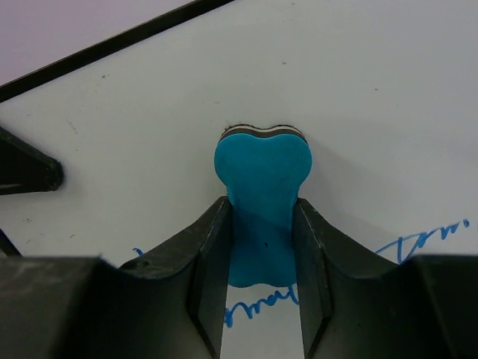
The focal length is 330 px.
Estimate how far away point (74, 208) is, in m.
0.144
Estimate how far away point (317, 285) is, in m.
0.071
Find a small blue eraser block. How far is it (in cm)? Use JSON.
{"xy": [263, 165], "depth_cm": 12.9}
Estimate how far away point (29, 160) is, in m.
0.134
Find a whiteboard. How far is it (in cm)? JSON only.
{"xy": [398, 64], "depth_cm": 13.6}
